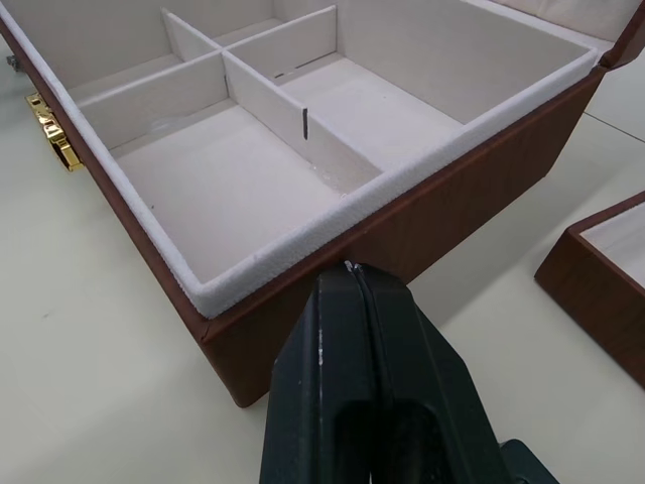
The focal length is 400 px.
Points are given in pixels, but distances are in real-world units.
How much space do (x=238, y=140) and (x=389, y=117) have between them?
0.077 meters

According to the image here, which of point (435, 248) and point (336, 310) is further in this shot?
point (435, 248)

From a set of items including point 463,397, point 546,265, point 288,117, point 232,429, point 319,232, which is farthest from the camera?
point 288,117

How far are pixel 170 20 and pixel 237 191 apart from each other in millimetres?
130

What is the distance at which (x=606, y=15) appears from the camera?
0.492ft

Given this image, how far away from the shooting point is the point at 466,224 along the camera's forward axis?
16.7cm

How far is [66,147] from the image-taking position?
132 mm

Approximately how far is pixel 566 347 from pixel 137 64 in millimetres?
262

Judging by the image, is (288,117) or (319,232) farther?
(288,117)

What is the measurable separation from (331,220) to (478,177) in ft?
0.232

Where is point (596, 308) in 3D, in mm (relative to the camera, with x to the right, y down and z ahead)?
(90, 21, 126)

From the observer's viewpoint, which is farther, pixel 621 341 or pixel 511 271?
pixel 511 271

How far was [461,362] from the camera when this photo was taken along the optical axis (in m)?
0.065

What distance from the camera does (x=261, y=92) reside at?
183mm

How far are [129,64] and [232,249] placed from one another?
157 mm

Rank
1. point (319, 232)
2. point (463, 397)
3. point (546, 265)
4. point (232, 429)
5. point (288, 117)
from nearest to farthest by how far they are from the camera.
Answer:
point (463, 397) < point (319, 232) < point (232, 429) < point (546, 265) < point (288, 117)

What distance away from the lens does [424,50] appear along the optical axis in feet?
0.629

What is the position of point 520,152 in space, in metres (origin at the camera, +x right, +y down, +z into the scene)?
(0.079, -0.036, 0.153)

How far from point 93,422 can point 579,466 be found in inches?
5.61

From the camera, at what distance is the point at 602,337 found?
12.8 cm

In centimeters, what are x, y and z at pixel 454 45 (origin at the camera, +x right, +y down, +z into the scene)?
(6.2, -9.1, 17.8)

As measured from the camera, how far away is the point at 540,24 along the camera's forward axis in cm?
15.5

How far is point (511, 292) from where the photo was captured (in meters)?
0.144
